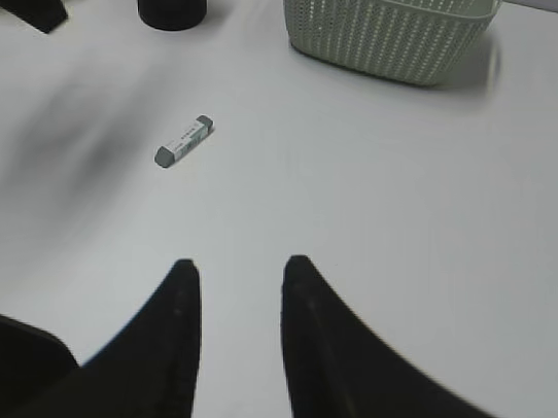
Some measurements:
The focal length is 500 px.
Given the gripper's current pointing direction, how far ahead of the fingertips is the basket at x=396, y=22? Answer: 38.5 centimeters
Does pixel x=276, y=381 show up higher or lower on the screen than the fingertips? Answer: lower
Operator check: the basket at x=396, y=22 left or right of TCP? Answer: right
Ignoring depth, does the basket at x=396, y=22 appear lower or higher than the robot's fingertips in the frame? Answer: higher
